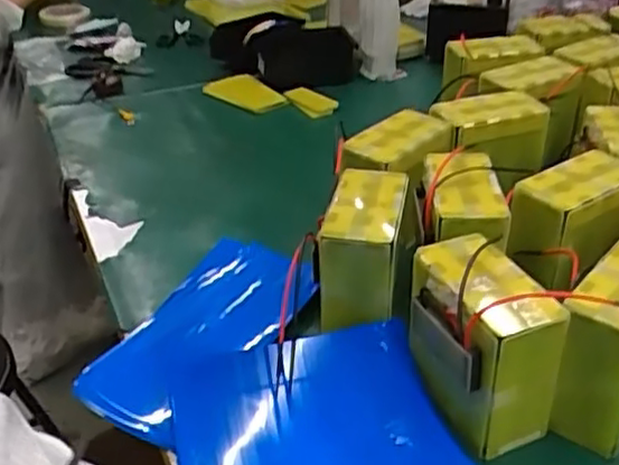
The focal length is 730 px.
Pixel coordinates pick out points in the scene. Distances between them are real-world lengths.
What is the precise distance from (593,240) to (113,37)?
1076 millimetres

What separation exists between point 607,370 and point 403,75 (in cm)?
93.0

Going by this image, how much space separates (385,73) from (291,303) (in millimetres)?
693

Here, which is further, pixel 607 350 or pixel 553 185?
pixel 553 185

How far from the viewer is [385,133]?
0.867 m

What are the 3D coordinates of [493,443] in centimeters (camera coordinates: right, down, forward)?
(16.3, 18.7, 63.2)

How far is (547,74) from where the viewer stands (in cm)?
105.4

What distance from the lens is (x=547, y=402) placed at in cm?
59.7

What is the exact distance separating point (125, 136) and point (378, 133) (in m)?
0.562

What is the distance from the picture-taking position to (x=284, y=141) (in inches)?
48.14

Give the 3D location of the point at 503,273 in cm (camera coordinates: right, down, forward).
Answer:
(17.5, 3.7, 64.5)

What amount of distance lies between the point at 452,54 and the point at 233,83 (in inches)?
16.23

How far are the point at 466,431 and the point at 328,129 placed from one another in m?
0.688

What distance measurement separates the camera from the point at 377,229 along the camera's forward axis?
713mm

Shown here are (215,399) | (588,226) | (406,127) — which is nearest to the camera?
(215,399)

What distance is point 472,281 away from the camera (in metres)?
0.621

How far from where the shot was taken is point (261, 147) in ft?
4.050

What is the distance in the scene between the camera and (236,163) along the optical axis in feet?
4.057

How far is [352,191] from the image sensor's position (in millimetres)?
778

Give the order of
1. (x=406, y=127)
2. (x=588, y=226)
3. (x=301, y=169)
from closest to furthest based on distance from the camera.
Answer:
(x=588, y=226) < (x=406, y=127) < (x=301, y=169)

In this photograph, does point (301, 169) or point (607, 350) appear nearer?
point (607, 350)

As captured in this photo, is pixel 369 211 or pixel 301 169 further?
pixel 301 169

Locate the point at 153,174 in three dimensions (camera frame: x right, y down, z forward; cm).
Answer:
(-25.6, -9.6, 122.3)
